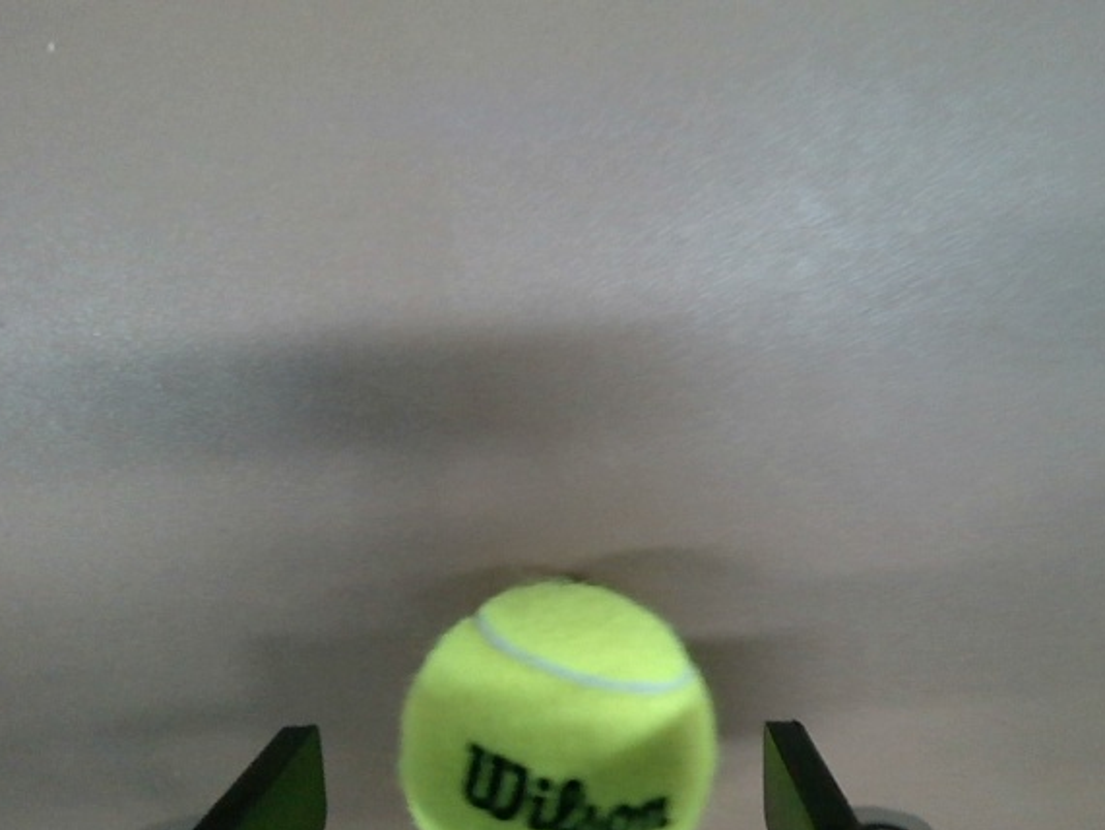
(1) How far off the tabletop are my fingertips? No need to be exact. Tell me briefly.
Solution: I'd estimate 35 millimeters.
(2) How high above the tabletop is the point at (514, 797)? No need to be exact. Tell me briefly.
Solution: It's 61 millimeters up.
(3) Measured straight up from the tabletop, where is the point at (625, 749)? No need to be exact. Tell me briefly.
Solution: It's 55 millimeters up.
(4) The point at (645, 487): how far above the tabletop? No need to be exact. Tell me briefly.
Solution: It's 0 millimeters up.
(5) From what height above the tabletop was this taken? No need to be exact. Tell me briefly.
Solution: The camera is at 185 millimeters.
